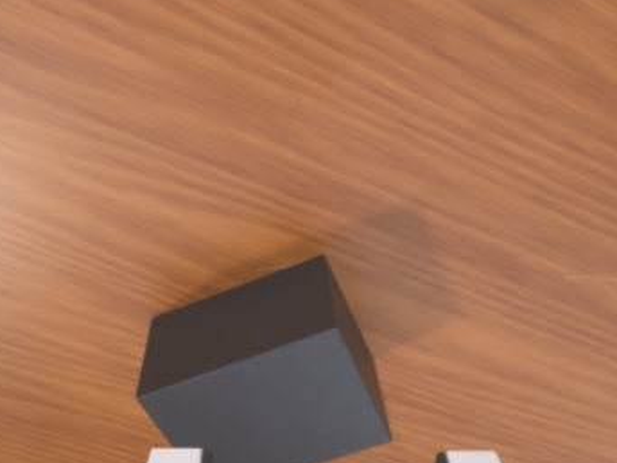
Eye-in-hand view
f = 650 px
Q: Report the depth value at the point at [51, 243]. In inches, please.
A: 7.2 inches
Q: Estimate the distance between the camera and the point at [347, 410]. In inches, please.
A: 6.9 inches
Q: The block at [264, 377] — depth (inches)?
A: 6.6 inches
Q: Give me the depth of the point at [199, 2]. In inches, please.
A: 6.0 inches
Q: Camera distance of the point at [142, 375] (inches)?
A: 6.9 inches
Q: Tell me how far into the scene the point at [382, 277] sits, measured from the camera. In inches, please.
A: 7.8 inches
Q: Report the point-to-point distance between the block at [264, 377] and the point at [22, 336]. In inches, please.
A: 3.3 inches
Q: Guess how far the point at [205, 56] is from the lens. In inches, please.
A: 6.3 inches
